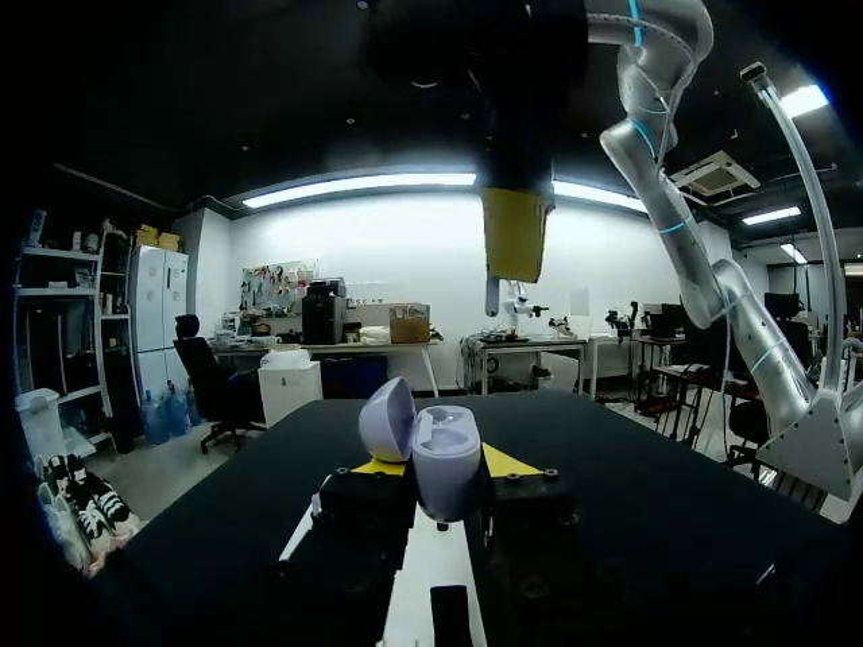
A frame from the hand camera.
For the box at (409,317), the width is 33 cm.
